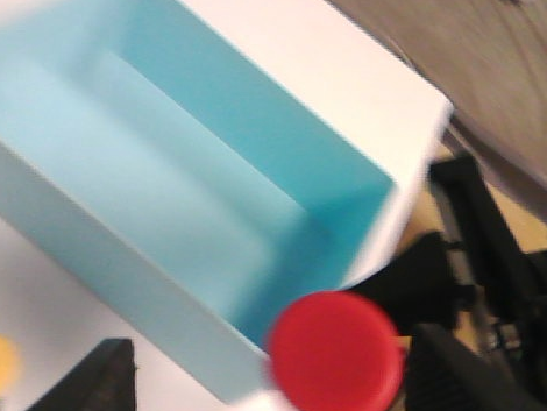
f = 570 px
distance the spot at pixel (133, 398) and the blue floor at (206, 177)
Roughly 44.8 centimeters
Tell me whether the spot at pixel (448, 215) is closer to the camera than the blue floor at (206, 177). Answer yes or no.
Yes
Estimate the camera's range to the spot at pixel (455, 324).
Roughly 20.3 centimeters
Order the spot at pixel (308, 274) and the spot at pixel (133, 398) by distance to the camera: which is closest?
The spot at pixel (133, 398)
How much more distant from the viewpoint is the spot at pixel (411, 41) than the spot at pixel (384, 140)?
Roughly 28.2 centimeters
